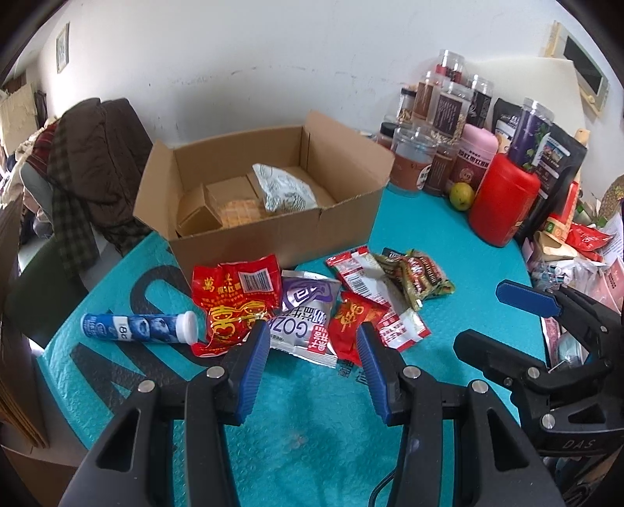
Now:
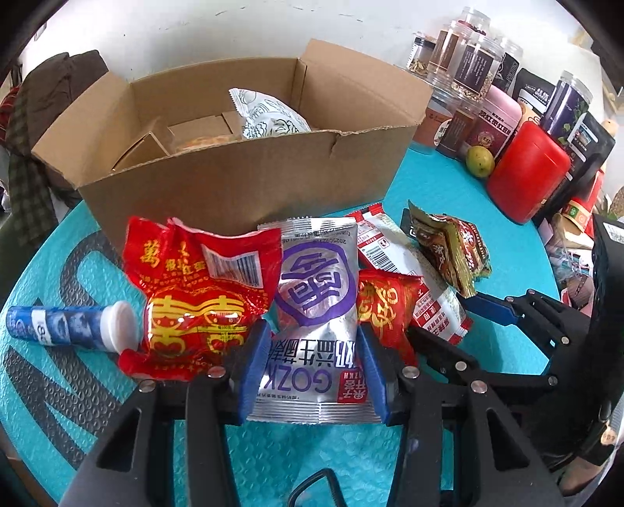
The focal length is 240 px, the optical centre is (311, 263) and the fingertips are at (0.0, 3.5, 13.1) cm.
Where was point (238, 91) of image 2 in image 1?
[259, 166]
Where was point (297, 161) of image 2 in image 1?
[300, 227]
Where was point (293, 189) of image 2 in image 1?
[299, 244]
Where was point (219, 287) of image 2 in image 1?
[249, 298]
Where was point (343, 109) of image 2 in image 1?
[337, 170]
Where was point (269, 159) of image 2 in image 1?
[282, 228]
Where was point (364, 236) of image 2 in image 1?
[349, 269]
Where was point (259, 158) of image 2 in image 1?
[276, 228]
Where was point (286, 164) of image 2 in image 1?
[293, 230]
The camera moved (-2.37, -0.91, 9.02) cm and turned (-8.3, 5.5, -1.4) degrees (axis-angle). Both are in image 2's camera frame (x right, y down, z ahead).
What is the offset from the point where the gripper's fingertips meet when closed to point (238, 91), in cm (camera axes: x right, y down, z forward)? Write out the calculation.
Match in image 1: (259, 166)
Lens distortion: too large to triangulate
Depth ≈ 17.3 cm
Right of the camera ≈ -6.7 cm
Down from the camera ≈ -16.0 cm
Offset = (right, down, depth) - fingertips = (-6.7, -16.0, 17.3) - (0.0, 3.5, 13.1) = (-6.7, -19.5, 4.2) cm
If I closed now, would that point be between the fingertips? no
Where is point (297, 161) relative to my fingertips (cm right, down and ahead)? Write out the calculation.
Match in image 1: (300, 227)
Lens distortion: too large to triangulate
Depth ≈ 12.7 cm
Right of the camera ≈ -0.8 cm
Down from the camera ≈ -5.8 cm
Offset = (right, down, depth) - fingertips = (-0.8, -5.8, 12.7) - (0.0, 3.5, 13.1) = (-0.8, -9.3, -0.4) cm
If I closed now, would that point be between the fingertips? no
